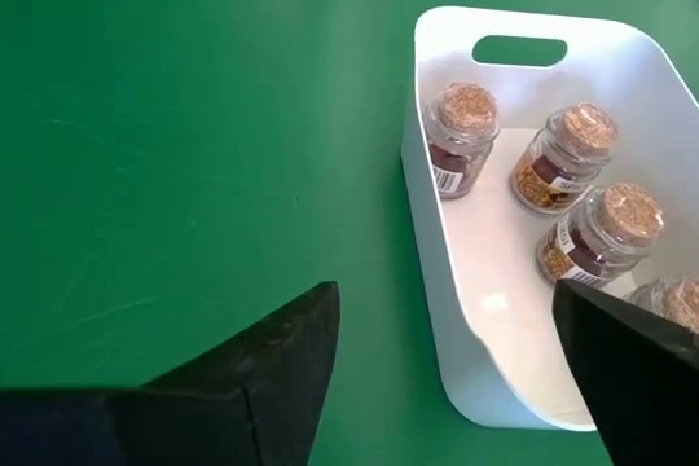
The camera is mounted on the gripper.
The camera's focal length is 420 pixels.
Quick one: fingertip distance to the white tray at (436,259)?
7.3cm
